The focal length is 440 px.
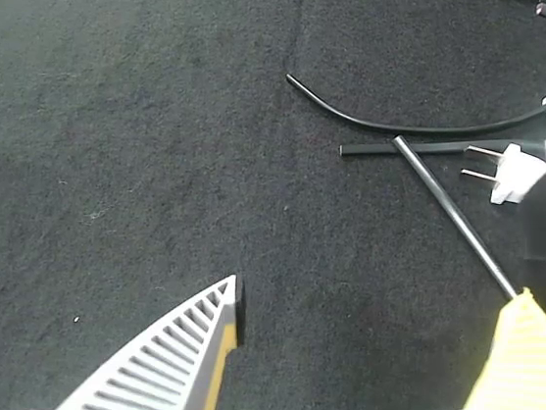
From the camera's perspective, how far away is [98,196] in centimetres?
22.4

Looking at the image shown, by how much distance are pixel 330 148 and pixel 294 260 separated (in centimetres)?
5.9

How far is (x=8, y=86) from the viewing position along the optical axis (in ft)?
0.890

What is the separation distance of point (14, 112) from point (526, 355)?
0.911ft

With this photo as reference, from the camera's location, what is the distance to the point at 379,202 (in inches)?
7.84

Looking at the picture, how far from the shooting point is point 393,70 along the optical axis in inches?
9.08

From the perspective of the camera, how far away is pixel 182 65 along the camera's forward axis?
256 millimetres

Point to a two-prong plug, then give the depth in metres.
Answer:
(508, 172), 0.189 metres

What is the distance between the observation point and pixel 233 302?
0.366ft

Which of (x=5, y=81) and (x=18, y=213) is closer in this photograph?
(x=18, y=213)

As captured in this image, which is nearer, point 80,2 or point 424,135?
point 424,135

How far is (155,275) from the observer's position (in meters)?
0.200

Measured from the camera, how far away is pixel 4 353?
19.4 centimetres

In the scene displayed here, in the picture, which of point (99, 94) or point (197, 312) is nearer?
point (197, 312)

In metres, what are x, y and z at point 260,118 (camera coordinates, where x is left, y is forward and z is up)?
(0.007, 0.231, 0.045)

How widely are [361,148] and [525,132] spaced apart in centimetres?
7.2

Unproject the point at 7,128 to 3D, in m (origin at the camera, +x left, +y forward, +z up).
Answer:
(0.153, 0.256, 0.044)
